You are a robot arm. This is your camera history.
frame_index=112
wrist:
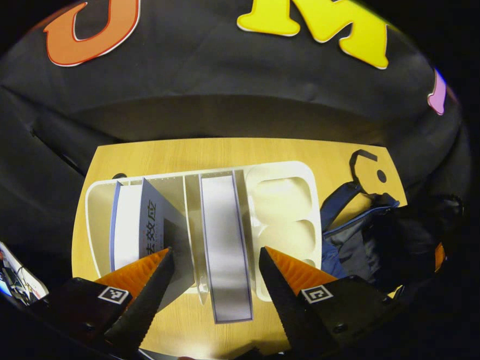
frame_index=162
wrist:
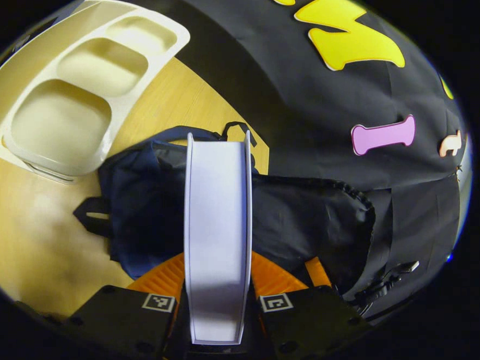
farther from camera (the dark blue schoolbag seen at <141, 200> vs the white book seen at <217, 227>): dark blue schoolbag
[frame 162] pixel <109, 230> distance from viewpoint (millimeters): 180
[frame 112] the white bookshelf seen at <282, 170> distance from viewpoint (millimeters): 227
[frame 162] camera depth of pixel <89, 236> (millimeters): 165
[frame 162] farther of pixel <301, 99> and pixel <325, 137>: pixel <325, 137>
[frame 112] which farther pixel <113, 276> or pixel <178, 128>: pixel <178, 128>
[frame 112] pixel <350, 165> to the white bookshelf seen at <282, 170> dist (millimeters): 403
